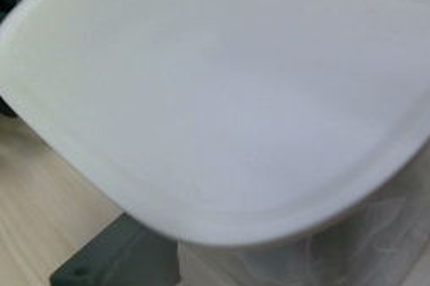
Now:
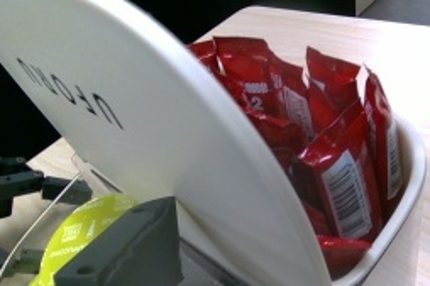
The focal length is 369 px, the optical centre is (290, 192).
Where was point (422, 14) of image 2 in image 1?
out of view
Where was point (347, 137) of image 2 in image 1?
out of view
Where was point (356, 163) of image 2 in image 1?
out of view
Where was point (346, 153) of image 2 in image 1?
out of view
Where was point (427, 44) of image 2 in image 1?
out of view
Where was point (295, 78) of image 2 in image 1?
out of view
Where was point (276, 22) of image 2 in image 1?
out of view
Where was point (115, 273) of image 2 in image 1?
on the gripper
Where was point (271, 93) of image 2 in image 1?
out of view
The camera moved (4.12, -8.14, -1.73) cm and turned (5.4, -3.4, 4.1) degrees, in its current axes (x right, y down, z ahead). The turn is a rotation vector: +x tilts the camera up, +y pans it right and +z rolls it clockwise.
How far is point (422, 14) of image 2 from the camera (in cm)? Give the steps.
Same point in image 1: out of view, so can't triangulate
Estimated depth ≈ 173.5 cm
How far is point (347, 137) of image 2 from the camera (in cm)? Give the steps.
Same point in image 1: out of view, so can't triangulate
Estimated depth ≈ 10.8 cm
